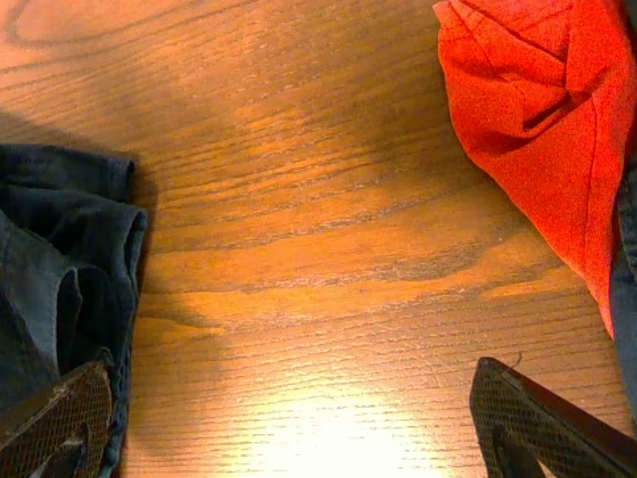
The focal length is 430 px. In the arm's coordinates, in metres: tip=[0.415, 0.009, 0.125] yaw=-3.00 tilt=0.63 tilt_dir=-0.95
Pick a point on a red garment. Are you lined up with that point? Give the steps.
Red garment: at (543, 92)
Going straight down, the gripper lands at: (371, 336)
Offset right in the picture: about 0.083 m
Offset up in the picture: about 0.113 m
Picture right, in the arm's axes = (cos(yaw), sin(yaw)) = (cos(-3.00), sin(-3.00)) = (-0.990, -0.141)
Picture up, in the arm's axes = (-sin(yaw), cos(yaw)) = (0.141, -0.990)
Move = offset right * picture right + offset up * picture up = 0.083 * (-0.990, -0.141) + 0.113 * (0.141, -0.990) = (-0.066, -0.124) m
New position = tip + move = (0.415, 0.009) + (-0.066, -0.124) = (0.349, -0.115) m
Distance to move = sqrt((-0.066)^2 + (-0.124)^2) = 0.140 m
Lined up (within 0.02 m)? 0.140 >= 0.02, so no
